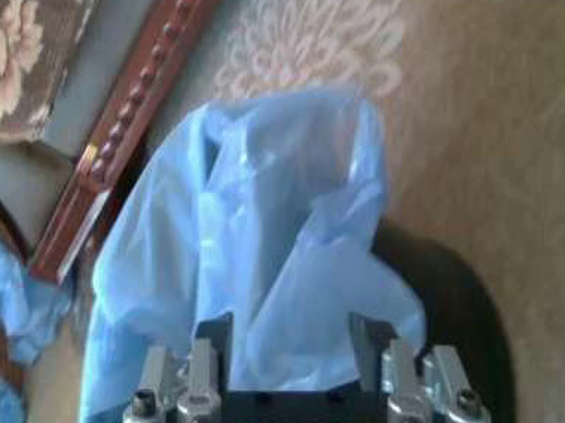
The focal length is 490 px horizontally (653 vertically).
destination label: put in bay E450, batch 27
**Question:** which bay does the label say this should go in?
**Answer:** it should go in bay E450.

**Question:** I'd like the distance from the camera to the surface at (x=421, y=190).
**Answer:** Looks like 50.2 cm.

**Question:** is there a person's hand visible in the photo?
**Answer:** no, there isn't

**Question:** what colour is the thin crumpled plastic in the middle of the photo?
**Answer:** the crumpled plastic is light blue.

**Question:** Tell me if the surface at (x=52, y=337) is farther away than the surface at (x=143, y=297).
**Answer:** yes

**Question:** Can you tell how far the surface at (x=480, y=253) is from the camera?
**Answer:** Maybe 44.0 cm.

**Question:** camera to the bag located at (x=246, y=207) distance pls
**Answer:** The depth is 27.1 cm.

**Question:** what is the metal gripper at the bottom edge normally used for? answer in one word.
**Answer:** grasping

